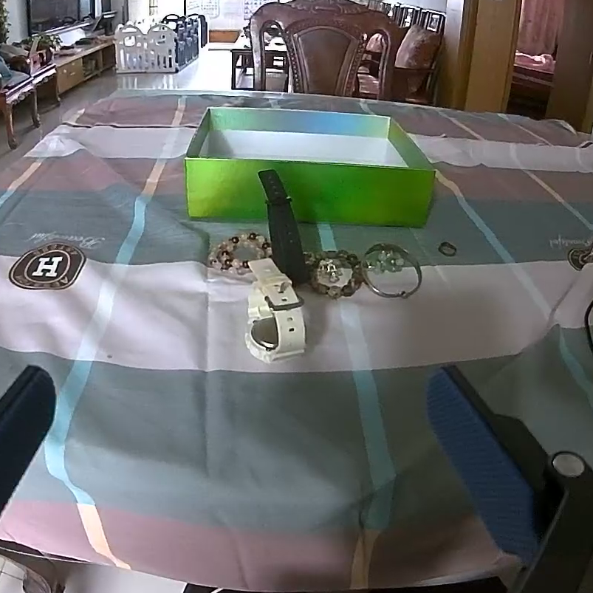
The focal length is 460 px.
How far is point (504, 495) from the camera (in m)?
0.067
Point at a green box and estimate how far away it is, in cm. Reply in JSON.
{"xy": [346, 168], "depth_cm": 46.6}
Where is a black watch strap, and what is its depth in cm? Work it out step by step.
Position in the image: (280, 218)
Edge pixels: (267, 169), (294, 284)
Span in pixels = √((294 − 267)² + (284 − 169)²) = 118 px
Physical span ≈ 11.3 cm
Depth = focal length × physical span ÷ span in pixels = 460 × 11.3 ÷ 118 = 44.1 cm
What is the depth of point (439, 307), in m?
0.382
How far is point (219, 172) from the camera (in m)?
0.478
